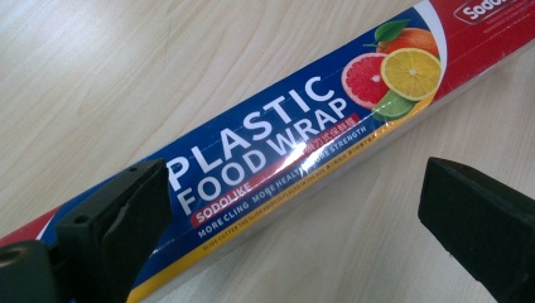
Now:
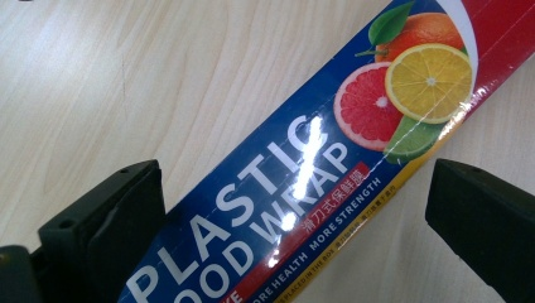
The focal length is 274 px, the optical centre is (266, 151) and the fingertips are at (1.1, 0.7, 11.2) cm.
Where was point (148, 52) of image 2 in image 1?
[193, 22]
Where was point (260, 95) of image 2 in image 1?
[279, 72]
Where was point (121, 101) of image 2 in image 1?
[162, 55]
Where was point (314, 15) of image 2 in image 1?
[333, 24]
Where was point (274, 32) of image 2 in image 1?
[299, 29]
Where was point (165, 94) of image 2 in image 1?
[201, 57]
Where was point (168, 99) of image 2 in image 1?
[202, 61]
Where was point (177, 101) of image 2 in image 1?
[209, 65]
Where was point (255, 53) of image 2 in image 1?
[281, 42]
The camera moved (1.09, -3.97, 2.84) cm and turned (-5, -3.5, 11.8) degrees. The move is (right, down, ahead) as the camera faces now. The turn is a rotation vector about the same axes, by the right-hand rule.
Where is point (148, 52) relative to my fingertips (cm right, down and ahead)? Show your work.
Match in image 1: (193, 22)
Lens distortion: small
With the camera's turn undone = (193, 22) rotated by (5, 3.5, -11.8) degrees = (180, 11)
Shift in y = 11 - 52 = -41 px
Pixels from centre = 11 - 151 = -140 px
Depth = (focal length × move down - pixels from centre × move ahead) / shift = (274 × (-3.97) - (-140) × 2.84) / (-41) = (-1087.78 - (-397.6)) / (-41) = -690.18 / (-41) = 16.8 cm
Right of the camera = (x - centre x) × depth / focal length = (148 - 266) × 16.8 / 274 = -7.2 cm
Down from the camera = (y - centre y) × depth / focal length = (52 - 151) × 16.8 / 274 = -6.1 cm
From the fingertips = (right, down, depth) - fingertips = (-7.2, -6.1, 16.8) - (1.1, 0.7, 11.2) = (-8.3, -6.8, 5.6) cm
If I closed now, would that point be between the fingertips? no
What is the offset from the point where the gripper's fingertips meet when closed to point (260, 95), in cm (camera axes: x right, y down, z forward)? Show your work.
Match in image 1: (279, 72)
Lens distortion: small
With the camera's turn undone = (279, 72) rotated by (5, 3.5, -11.8) degrees = (277, 42)
Shift in y = 42 - 95 = -53 px
Pixels from centre = 42 - 151 = -109 px
Depth = (focal length × move down - pixels from centre × move ahead) / shift = (274 × (-3.97) - (-109) × 2.84) / (-53) = (-1087.78 - (-309.56)) / (-53) = -778.22 / (-53) = 14.7 cm
Right of the camera = (x - centre x) × depth / focal length = (260 - 266) × 14.7 / 274 = -0.3 cm
Down from the camera = (y - centre y) × depth / focal length = (95 - 151) × 14.7 / 274 = -3.0 cm
From the fingertips = (right, down, depth) - fingertips = (-0.3, -3.0, 14.7) - (1.1, 0.7, 11.2) = (-1.4, -3.7, 3.5) cm
If I closed now, would that point be between the fingertips? no
